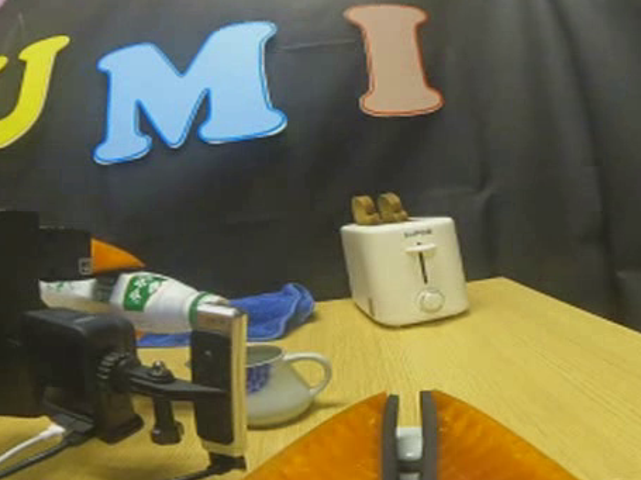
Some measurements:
Q1. Camera-to-spot at pixel x=534, y=141 range?
A: 139 centimetres
B: 70 centimetres
A1. B

Q2. How much larger is the depth of the white toaster at pixel x=405, y=269 than that of the bare light-wood counter at pixel x=603, y=392?
A: 28 centimetres
B: 52 centimetres
A2. A

Q3. Please determine how far apart the bare light-wood counter at pixel x=603, y=392 and the spot at pixel x=454, y=173 are.
A: 130 centimetres
B: 87 centimetres
C: 58 centimetres
A3. C

Q4. How far back from the lens is the blue cloth at pixel x=272, y=307?
A: 38 centimetres
B: 63 centimetres
C: 177 centimetres
D: 106 centimetres
A4. B

Q5. Does the spot at pixel x=454, y=173 sit beyond the 56 centimetres mark from the camera?
A: No
B: Yes
A5. B

Q6. From where the camera is, is the spot at pixel x=388, y=452 the more distant one compared to the spot at pixel x=636, y=140?
A: No
B: Yes
A6. A

